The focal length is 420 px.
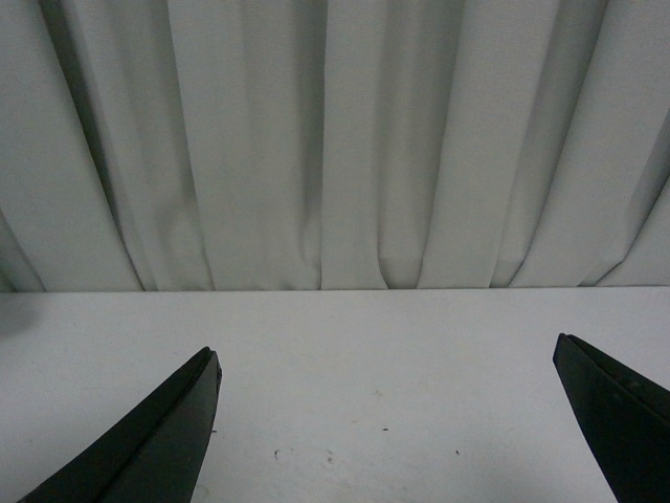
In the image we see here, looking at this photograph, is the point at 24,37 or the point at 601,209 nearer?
the point at 24,37

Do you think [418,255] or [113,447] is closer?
[113,447]

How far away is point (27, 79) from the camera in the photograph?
0.392 metres

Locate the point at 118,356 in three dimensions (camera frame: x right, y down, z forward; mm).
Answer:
(-237, 110, 454)

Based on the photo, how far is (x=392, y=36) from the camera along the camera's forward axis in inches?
15.02

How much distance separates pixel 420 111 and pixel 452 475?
13.24 inches

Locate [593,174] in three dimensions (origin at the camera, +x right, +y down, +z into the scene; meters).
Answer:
(0.272, -0.087, 0.436)

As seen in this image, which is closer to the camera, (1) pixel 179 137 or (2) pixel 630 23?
(2) pixel 630 23

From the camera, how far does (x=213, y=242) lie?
50.0cm

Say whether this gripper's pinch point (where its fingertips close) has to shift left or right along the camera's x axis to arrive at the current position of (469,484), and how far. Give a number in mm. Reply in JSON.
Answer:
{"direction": "right", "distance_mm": 98}

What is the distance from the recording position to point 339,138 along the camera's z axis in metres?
0.411

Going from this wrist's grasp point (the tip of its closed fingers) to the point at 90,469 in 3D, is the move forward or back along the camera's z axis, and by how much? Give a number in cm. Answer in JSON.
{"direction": "back", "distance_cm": 3.7}

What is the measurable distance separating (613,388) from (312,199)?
41.2 centimetres

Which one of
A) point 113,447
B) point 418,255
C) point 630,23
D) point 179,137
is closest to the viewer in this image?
point 113,447

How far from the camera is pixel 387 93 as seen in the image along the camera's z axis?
1.332 ft

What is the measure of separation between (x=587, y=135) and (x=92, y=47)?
48.1 cm

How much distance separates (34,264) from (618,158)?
2.265 feet

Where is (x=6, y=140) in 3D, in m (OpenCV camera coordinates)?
(-0.338, -0.119, 0.425)

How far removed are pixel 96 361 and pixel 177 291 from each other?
0.135 m

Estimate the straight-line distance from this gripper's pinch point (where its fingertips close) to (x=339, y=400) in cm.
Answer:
32.1

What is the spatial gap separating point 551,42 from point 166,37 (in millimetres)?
363

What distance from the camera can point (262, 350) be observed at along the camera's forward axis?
18.15 inches

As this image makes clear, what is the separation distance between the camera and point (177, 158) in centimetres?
45.2

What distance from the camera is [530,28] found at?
0.366 metres

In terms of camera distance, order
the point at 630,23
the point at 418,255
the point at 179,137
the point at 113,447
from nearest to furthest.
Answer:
the point at 113,447 → the point at 630,23 → the point at 179,137 → the point at 418,255

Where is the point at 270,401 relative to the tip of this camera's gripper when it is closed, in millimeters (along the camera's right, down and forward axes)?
(-70, 117, 299)

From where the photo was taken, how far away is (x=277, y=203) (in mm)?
469
